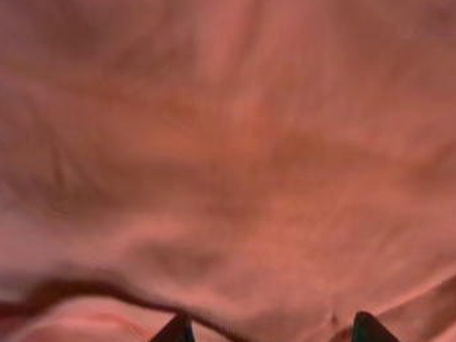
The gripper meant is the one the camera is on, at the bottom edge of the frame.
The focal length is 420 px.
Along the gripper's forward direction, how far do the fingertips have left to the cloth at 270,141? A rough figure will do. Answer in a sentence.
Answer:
To be level with the cloth at 270,141, the gripper must still advance 0.05m.
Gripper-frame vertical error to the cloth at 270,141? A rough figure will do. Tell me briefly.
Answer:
It's 0.03m up in the gripper's frame.
